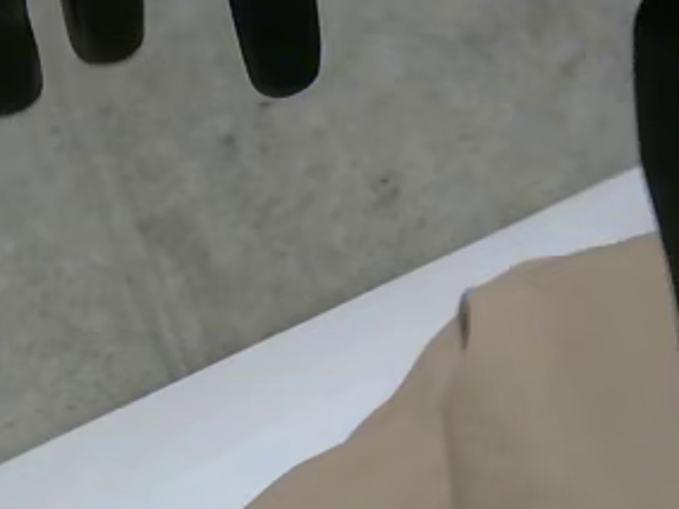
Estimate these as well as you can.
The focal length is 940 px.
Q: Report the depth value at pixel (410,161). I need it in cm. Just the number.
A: 79.5
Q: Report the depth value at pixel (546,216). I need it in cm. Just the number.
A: 82.3
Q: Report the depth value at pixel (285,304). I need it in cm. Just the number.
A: 75.7
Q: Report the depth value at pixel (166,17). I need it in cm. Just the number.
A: 69.7
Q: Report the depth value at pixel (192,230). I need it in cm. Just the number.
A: 71.9
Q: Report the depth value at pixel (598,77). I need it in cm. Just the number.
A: 87.2
